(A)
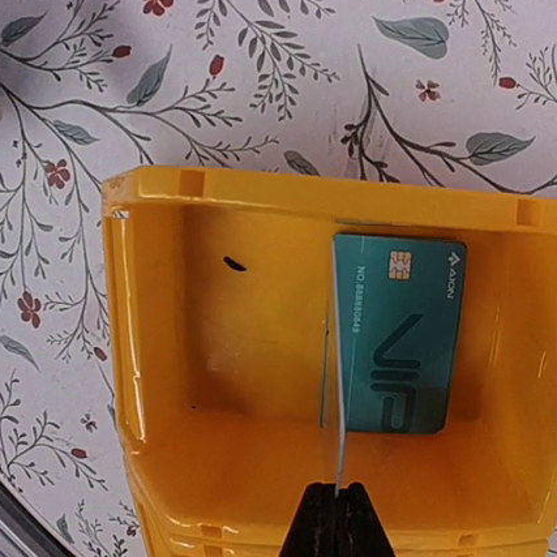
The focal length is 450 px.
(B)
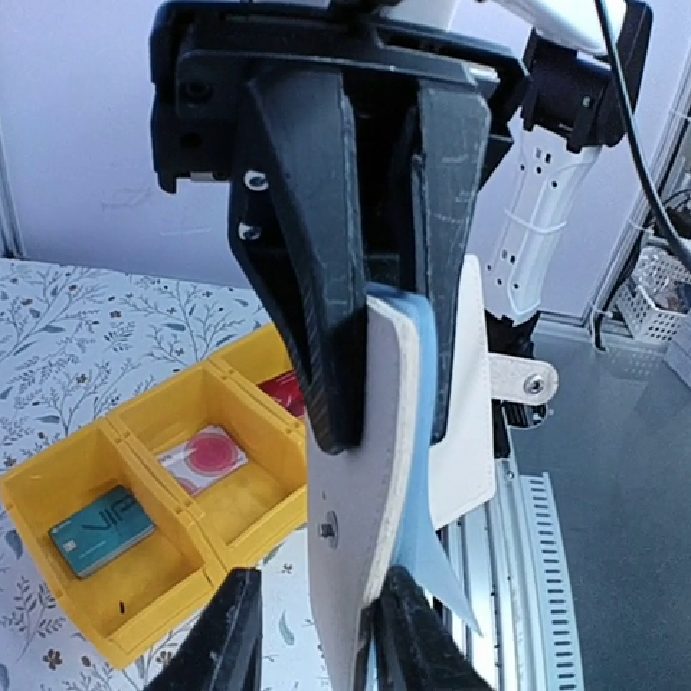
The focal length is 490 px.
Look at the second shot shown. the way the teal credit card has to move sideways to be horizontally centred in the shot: right.
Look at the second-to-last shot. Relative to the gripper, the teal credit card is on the right.
